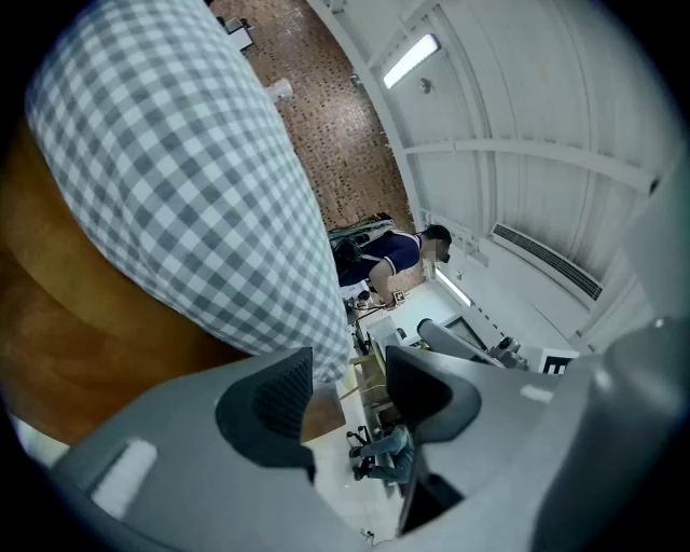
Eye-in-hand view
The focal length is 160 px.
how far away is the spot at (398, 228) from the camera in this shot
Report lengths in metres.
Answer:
It's about 3.676 m away.
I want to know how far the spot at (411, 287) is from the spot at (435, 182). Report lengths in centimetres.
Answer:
312.8 cm
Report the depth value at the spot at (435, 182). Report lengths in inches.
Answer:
It's roughly 109.0 in from the lens.
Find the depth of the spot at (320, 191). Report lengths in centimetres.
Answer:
281.4 cm, roughly.
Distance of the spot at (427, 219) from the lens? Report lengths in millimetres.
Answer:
Looks like 3539 mm.
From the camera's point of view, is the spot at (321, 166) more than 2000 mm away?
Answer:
yep
